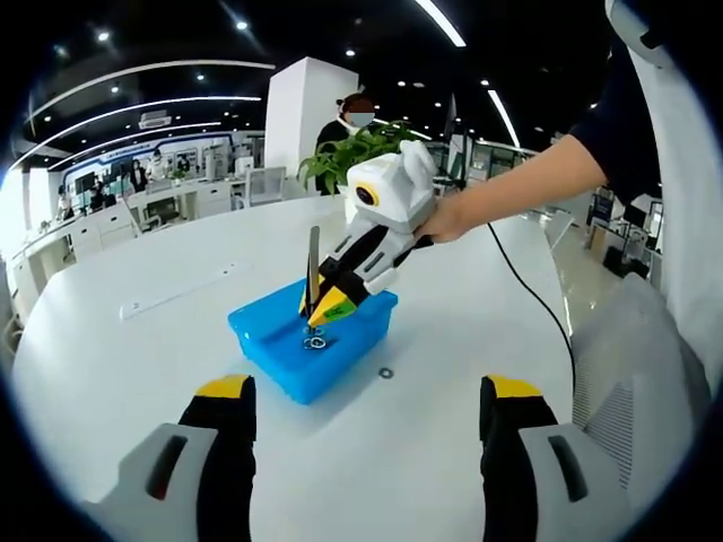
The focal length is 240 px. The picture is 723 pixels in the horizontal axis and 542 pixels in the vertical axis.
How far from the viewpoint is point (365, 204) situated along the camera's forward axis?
0.226 meters

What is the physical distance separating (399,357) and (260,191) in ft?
8.516

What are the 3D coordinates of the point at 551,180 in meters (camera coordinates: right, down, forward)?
(0.199, -0.099, 0.183)

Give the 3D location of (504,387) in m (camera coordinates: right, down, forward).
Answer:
(0.062, 0.052, 0.084)

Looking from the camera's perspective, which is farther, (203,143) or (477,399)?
(203,143)

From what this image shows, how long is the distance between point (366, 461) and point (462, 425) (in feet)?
0.317

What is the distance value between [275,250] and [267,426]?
428mm

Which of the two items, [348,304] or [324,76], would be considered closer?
[348,304]

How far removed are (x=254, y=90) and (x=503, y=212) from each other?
17.158 ft

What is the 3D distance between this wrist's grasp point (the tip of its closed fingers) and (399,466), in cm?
10.6

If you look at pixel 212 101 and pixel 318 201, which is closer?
pixel 318 201

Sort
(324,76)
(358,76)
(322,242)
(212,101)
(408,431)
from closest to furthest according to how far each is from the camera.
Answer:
(408,431) < (322,242) < (324,76) < (358,76) < (212,101)

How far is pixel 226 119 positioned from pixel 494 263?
635.0 cm

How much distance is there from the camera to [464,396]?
8.26 inches

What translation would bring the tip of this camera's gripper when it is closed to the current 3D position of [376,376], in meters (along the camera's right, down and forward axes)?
(0.008, 0.052, 0.121)

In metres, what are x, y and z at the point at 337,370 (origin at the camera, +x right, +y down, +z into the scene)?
(-0.029, 0.099, 0.223)

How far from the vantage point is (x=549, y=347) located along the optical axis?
0.269 m

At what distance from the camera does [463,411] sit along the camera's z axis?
0.634 ft

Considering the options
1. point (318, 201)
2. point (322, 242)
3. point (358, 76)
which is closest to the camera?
point (322, 242)

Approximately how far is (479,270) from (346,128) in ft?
4.497

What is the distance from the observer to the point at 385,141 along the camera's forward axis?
61.8 centimetres

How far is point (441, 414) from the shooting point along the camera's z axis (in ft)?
0.629

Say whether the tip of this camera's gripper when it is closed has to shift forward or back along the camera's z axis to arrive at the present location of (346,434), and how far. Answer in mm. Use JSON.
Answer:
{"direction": "forward", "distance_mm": 56}

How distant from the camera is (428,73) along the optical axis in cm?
276.4

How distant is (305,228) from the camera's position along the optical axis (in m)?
0.704

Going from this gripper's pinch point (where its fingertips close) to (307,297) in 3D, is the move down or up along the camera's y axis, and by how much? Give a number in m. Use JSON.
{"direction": "up", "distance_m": 0.033}

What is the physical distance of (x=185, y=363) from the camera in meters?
0.207
